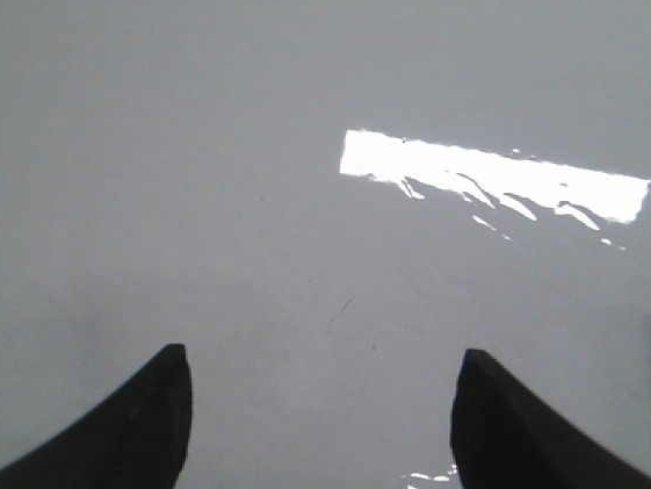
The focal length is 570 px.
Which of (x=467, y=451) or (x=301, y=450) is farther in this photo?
(x=301, y=450)

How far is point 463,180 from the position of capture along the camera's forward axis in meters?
0.26

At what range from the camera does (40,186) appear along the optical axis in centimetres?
24.3

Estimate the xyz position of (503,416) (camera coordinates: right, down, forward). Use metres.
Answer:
(0.028, 0.027, 0.091)

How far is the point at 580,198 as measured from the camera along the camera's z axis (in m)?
0.27

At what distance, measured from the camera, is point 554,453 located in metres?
0.08

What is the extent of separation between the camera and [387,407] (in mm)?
236

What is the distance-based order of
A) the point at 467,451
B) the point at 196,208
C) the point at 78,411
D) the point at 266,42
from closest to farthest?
the point at 467,451 → the point at 78,411 → the point at 196,208 → the point at 266,42

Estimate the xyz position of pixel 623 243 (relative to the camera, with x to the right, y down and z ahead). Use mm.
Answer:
(136, -1, 263)

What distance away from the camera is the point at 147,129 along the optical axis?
0.829ft

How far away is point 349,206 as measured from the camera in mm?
254

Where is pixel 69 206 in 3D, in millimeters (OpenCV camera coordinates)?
(-108, -16, 242)

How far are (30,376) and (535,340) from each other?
0.676 ft

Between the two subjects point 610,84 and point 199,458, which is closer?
point 199,458

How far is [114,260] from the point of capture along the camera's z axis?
0.785 ft

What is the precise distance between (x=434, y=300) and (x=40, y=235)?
0.17 metres

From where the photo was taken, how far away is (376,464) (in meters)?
0.23

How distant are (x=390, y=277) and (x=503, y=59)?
0.406 feet

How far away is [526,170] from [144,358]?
0.615 feet

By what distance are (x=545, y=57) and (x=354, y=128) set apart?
0.10 metres

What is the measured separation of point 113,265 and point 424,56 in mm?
172

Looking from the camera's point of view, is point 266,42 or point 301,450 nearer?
point 301,450

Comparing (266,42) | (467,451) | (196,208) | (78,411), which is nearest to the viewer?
(467,451)
